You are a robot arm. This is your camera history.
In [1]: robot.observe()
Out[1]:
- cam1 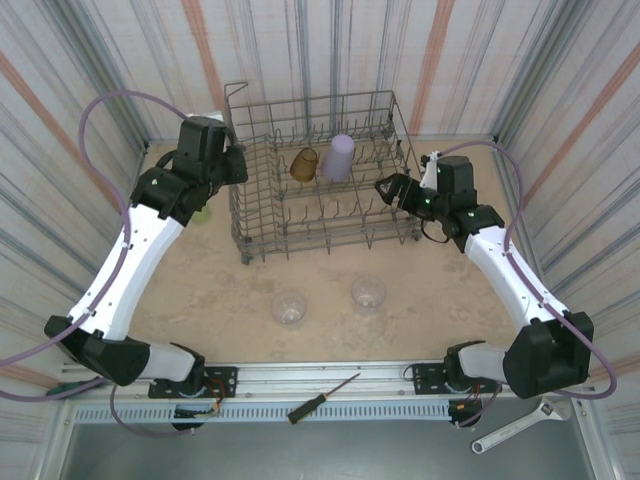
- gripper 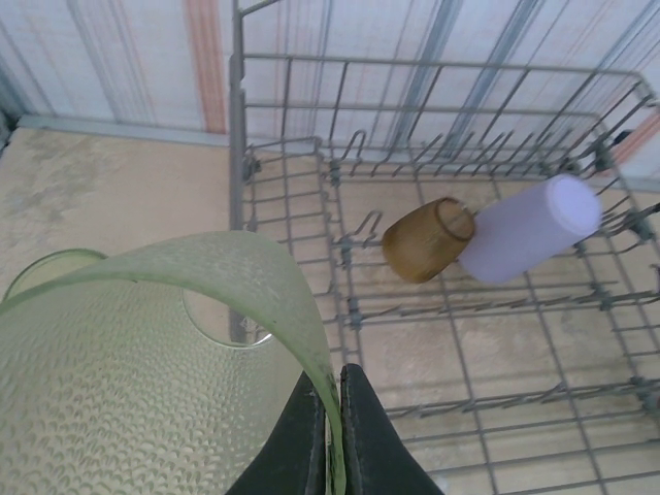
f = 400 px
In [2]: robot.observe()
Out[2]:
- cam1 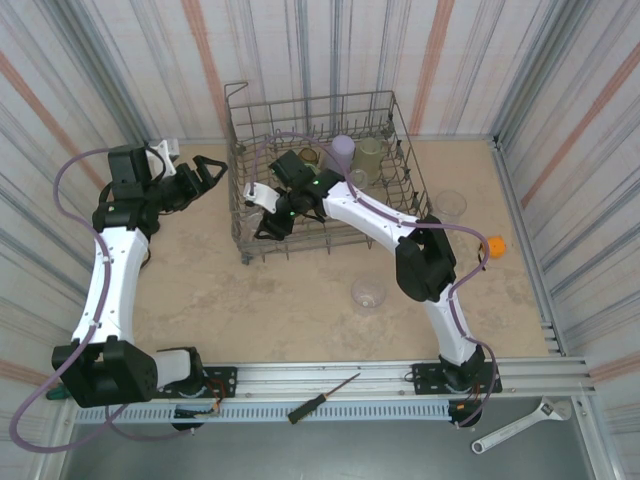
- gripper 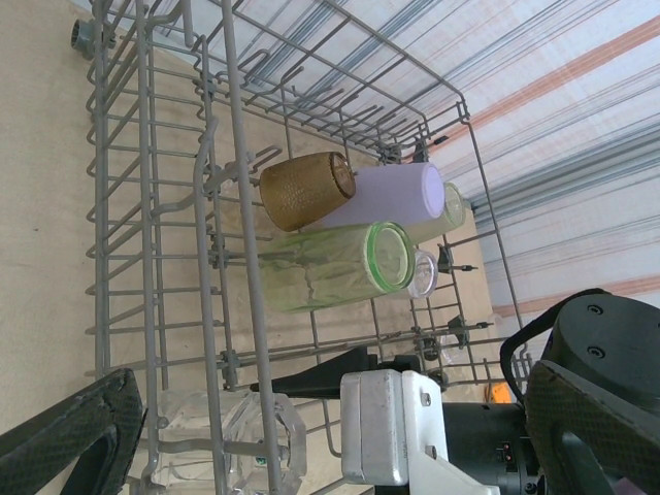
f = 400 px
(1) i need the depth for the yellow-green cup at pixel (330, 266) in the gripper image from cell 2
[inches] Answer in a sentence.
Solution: The camera sees the yellow-green cup at pixel (330, 266) in the gripper image from cell 2 at a depth of 13.5 inches.
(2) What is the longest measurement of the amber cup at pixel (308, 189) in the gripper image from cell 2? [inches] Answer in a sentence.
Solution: The length of the amber cup at pixel (308, 189) in the gripper image from cell 2 is about 3.8 inches.
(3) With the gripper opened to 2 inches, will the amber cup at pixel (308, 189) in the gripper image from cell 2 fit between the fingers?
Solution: no
